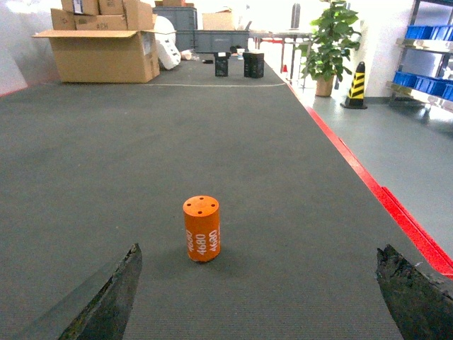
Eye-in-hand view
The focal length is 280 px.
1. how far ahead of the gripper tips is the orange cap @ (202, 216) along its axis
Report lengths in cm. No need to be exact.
19
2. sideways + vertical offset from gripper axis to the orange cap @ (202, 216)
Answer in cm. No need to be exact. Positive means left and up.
5, -14
